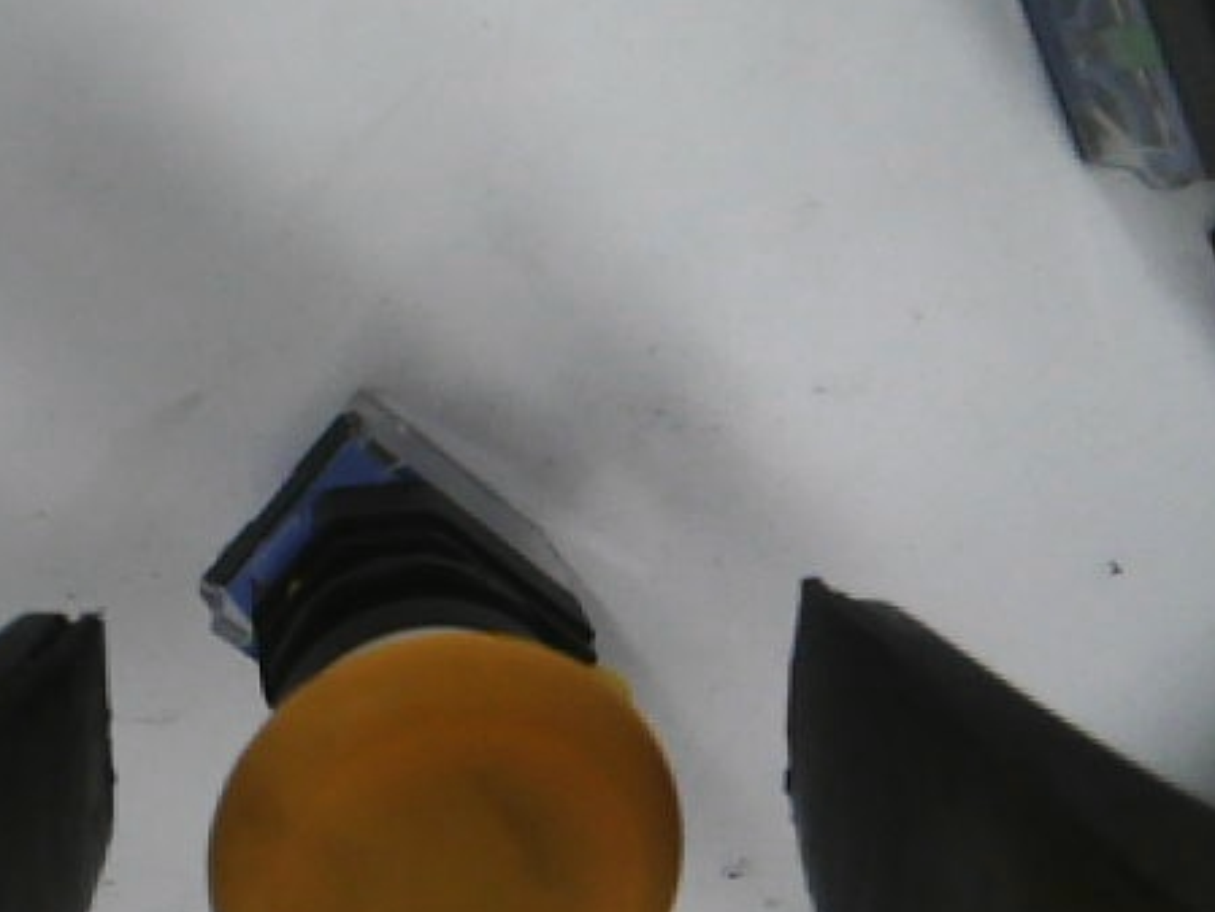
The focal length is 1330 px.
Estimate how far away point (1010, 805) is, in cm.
8.7
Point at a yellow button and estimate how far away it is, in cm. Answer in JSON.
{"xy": [447, 842], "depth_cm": 10.5}
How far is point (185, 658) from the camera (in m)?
0.180
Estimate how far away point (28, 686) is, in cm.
10.3
